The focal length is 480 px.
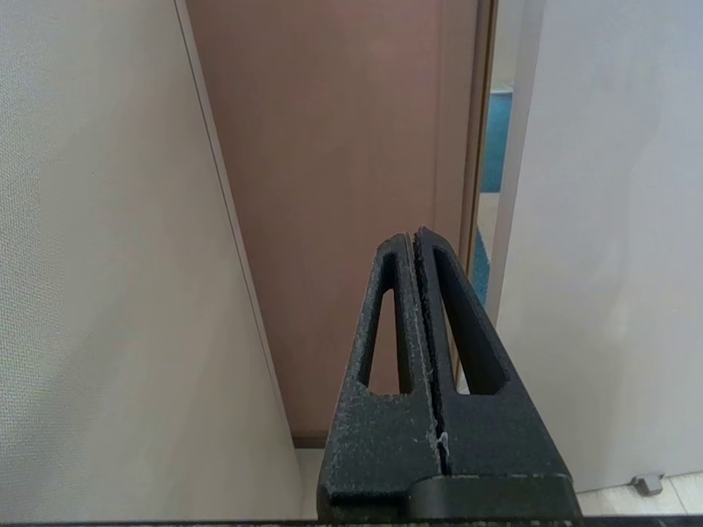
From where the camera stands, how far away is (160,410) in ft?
1.092

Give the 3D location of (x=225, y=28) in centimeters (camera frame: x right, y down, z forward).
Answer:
(-13.4, -25.3, 52.2)

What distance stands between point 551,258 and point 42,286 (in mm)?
471

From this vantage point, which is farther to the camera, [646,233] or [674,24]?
[646,233]

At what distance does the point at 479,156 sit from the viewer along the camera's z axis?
599 millimetres

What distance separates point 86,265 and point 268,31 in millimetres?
366

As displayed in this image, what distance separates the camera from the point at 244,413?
536 mm

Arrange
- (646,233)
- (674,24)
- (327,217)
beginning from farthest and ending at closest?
(327,217), (646,233), (674,24)

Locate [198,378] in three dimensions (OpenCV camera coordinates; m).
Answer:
(-0.129, 0.098, 0.409)

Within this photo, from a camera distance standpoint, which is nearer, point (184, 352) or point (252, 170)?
point (184, 352)

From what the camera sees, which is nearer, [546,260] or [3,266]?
[3,266]

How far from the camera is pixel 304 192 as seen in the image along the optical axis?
0.637 m

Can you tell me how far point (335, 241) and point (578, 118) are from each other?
355 mm

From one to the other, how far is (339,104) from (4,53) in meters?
0.395

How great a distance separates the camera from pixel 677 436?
0.731 meters

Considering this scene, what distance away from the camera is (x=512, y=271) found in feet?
1.745

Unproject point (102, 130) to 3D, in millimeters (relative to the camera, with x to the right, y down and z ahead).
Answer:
(-147, -79, 289)

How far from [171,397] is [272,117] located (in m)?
0.356

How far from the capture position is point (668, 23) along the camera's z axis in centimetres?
38.4

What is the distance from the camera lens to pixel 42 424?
224mm

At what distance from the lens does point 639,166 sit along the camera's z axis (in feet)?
1.501

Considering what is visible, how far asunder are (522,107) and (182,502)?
1.435 ft

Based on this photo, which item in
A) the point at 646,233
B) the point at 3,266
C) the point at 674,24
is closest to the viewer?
the point at 3,266
